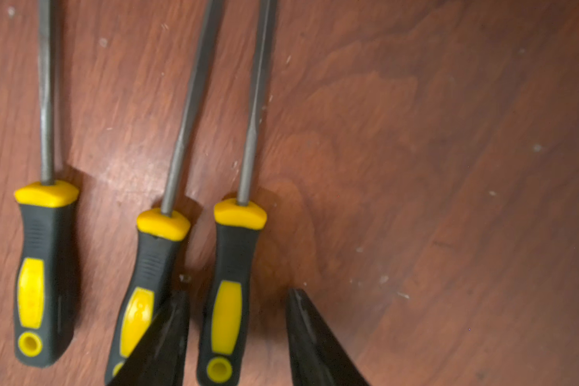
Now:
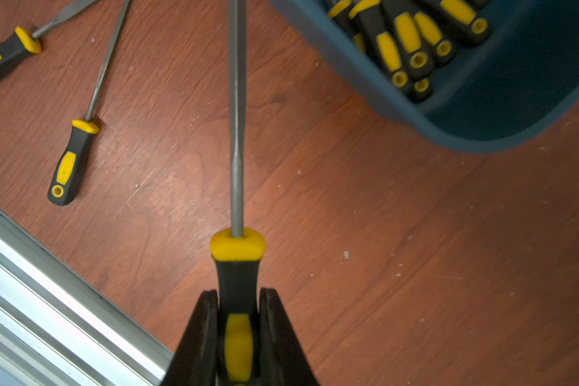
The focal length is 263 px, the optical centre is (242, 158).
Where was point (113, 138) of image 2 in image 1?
[111, 199]
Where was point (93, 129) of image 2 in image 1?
[63, 197]
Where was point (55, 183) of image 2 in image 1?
[22, 329]
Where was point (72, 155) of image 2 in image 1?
[36, 264]
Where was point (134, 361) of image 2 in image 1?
out of view
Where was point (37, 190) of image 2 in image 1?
[9, 332]
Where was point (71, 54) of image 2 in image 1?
out of view
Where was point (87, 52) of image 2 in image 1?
[9, 42]
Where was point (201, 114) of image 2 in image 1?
[275, 91]
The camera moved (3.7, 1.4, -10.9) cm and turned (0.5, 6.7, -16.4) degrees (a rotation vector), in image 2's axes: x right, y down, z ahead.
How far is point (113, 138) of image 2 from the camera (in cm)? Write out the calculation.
Same point in image 1: (111, 199)
Lens distortion: small
Without the rotation = (111, 199) rotated by (-0.5, -6.7, 16.4) degrees = (63, 158)
Shift in x = 63 - 113 = -50 px
Pixels from centre = 63 - 242 = -179 px
Depth = (focal length * move right - pixels from centre * move ahead) / shift = (263 * 3.7 - (-179) * (-10.9)) / (-50) = (973.1 - 1951.1) / (-50) = -978 / (-50) = 19.6 cm
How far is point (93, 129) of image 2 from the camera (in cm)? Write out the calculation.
Same point in image 1: (63, 197)
Lens distortion: small
Without the rotation = (63, 197) rotated by (-0.5, -6.7, 16.4) degrees = (9, 141)
Shift in x = 9 - 93 = -84 px
Pixels from centre = 9 - 242 = -233 px
Depth = (focal length * move right - pixels from centre * move ahead) / shift = (263 * 3.7 - (-233) * (-10.9)) / (-84) = (973.1 - 2539.7) / (-84) = -1566.6 / (-84) = 18.6 cm
